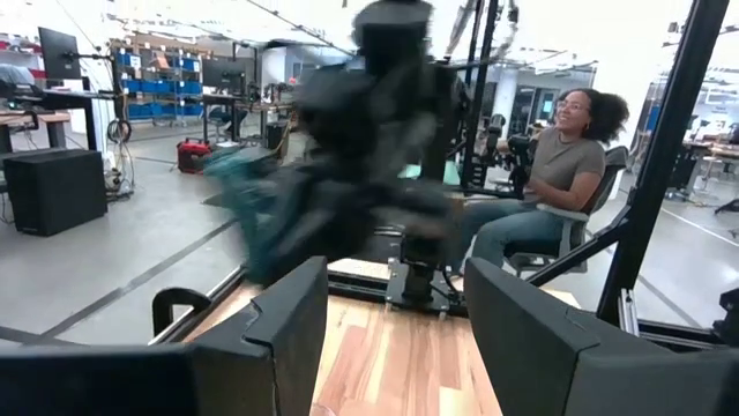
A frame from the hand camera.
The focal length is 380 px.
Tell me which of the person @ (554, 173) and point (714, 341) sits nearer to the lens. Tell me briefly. Looks like point (714, 341).
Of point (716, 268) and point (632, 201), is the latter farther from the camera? no
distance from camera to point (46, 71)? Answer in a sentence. I'd estimate 3.07 meters.
